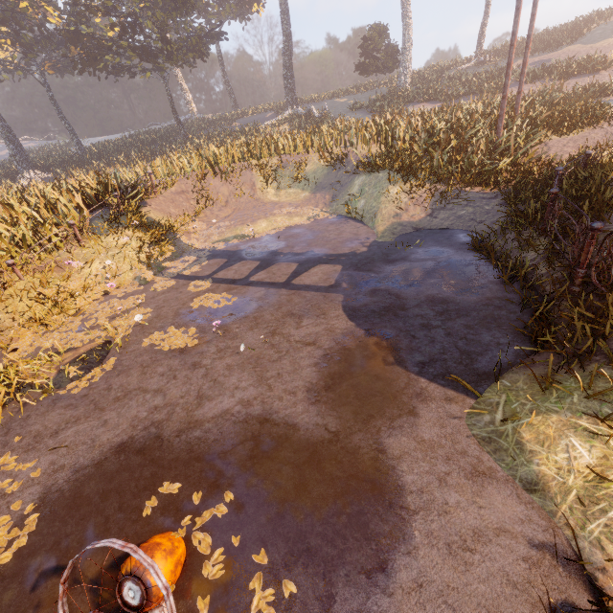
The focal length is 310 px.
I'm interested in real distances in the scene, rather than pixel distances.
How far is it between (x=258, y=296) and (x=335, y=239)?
11.7ft

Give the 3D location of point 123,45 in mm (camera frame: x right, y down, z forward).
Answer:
(-16476, -23445, 27531)

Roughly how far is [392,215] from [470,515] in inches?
325

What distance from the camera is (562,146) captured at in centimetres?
1030

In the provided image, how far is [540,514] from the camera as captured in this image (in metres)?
2.73

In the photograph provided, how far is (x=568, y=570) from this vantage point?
240 centimetres

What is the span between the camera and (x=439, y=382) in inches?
163

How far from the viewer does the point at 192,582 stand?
2697 mm

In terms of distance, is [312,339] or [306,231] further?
[306,231]

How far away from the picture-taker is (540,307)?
15.0 feet

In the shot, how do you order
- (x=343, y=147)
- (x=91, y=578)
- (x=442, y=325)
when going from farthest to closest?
1. (x=343, y=147)
2. (x=442, y=325)
3. (x=91, y=578)

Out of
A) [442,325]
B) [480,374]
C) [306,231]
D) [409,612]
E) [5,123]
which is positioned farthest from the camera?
[5,123]

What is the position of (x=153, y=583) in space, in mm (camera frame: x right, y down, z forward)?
(-1216, 2207, 2439)

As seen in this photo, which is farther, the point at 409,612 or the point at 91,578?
the point at 91,578

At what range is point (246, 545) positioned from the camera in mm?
2877

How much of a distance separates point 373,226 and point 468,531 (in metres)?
8.39

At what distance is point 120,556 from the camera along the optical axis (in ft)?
9.72

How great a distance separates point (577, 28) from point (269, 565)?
54361mm

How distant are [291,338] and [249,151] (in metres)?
15.1

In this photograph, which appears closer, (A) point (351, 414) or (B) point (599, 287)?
(A) point (351, 414)

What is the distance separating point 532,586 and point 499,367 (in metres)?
2.52

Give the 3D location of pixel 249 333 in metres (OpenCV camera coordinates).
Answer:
(-1.08, 0.52, 5.82)

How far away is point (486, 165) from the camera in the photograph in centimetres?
1005
